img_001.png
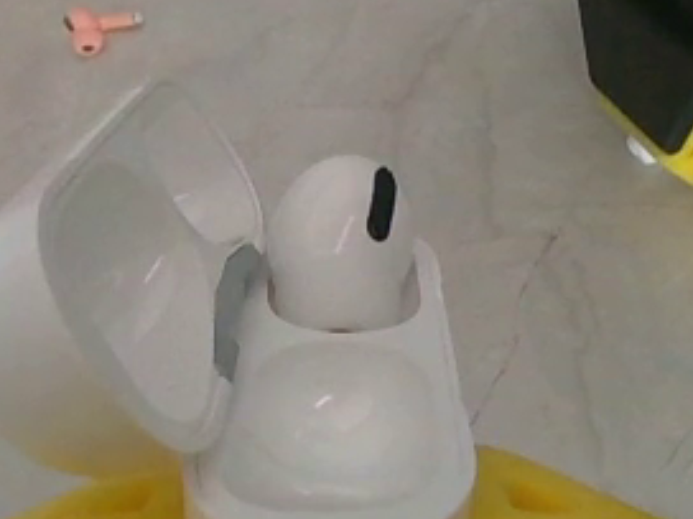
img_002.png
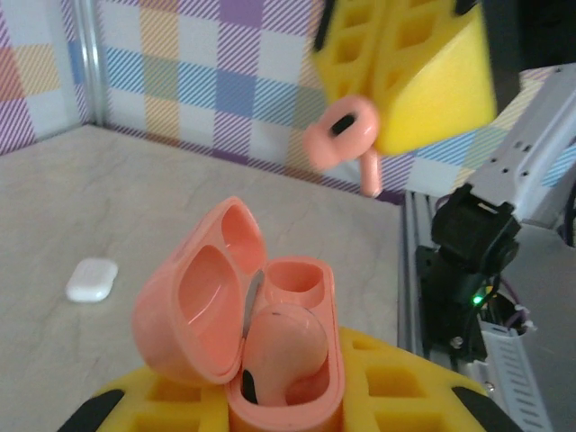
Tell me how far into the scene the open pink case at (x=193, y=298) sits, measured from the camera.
approx. 6.6 centimetres
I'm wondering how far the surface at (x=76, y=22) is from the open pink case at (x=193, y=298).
approx. 88.5 centimetres
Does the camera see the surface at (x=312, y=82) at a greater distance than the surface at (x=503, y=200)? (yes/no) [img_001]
yes
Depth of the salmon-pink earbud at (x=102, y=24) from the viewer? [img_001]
approx. 41.6 centimetres
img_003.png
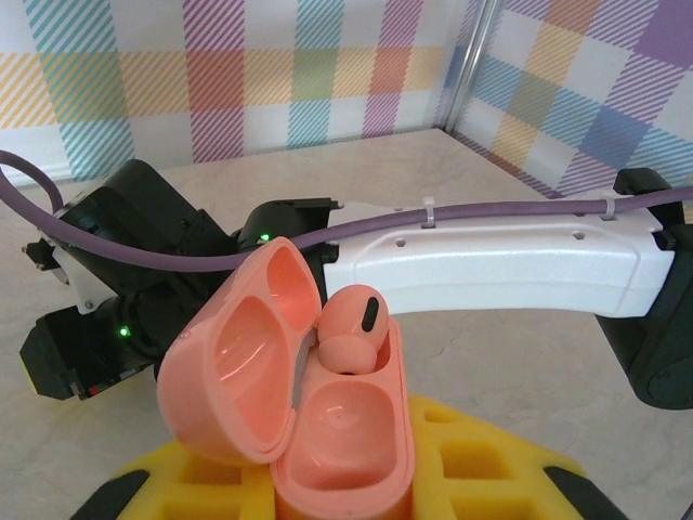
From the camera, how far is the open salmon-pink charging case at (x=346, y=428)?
approx. 7.2 centimetres
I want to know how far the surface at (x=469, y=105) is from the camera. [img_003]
approx. 96.6 centimetres
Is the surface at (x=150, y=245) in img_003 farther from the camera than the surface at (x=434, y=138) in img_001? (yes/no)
no
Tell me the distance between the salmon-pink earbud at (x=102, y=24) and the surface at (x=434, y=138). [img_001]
approx. 16.7 centimetres
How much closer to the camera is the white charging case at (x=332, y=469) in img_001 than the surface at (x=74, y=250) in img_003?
16.3 centimetres
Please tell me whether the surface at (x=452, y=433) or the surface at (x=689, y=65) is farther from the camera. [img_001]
the surface at (x=689, y=65)
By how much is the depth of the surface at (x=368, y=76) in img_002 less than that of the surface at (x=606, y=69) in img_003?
62.7 centimetres
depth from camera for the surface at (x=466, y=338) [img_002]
approx. 40.0 centimetres
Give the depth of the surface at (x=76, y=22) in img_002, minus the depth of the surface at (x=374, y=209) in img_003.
46.5 centimetres
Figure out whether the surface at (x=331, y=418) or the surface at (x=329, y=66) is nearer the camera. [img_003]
the surface at (x=331, y=418)
